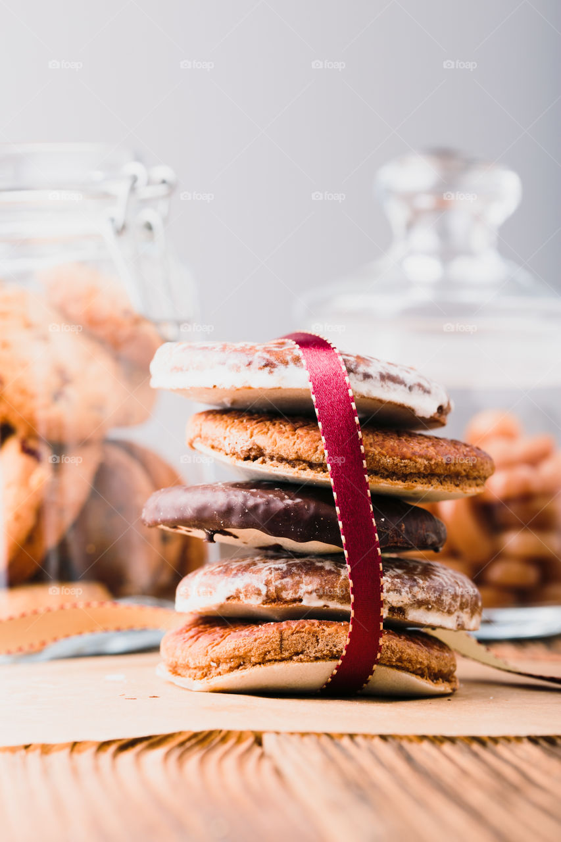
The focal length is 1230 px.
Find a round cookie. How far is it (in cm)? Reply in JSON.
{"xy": [308, 462], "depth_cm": 32.2}
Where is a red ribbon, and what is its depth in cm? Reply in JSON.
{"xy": [348, 510], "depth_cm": 31.9}
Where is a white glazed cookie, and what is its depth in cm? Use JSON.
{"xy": [327, 591], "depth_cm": 32.2}
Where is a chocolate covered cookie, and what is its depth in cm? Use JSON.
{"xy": [284, 517], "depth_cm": 32.0}
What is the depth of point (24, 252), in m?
0.42
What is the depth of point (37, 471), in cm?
40.5
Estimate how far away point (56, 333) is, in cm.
40.9
